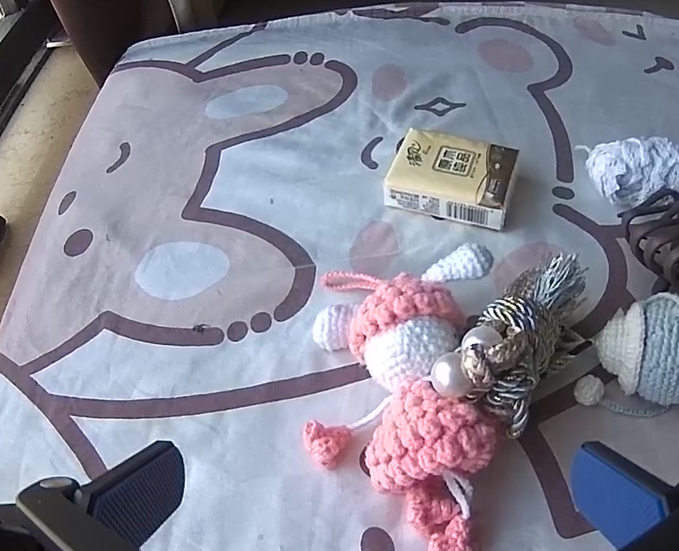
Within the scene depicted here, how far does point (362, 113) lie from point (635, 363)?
26.9 centimetres

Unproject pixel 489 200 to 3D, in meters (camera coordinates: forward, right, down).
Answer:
(0.327, 0.085, -0.044)

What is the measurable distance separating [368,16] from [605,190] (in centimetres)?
28.9

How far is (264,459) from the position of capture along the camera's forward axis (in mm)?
278

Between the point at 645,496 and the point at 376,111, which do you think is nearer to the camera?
the point at 645,496

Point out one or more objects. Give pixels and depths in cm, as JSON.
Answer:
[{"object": "pink knitted doll", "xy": [419, 390], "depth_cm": 24.6}]

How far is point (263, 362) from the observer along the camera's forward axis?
31.0 centimetres

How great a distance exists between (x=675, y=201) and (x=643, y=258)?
4.5cm

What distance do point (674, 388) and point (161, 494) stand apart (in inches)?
9.09

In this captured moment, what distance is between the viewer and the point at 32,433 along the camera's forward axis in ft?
1.002

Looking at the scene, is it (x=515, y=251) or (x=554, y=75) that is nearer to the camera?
(x=515, y=251)

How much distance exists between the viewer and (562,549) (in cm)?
23.1

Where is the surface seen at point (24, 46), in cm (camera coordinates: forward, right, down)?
(54.5, -34.8, -25.5)

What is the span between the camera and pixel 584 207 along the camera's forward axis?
1.144 ft

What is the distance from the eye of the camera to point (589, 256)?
325 mm

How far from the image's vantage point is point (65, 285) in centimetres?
36.8

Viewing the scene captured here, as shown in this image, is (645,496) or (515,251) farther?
(515,251)

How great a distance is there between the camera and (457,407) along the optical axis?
0.233m
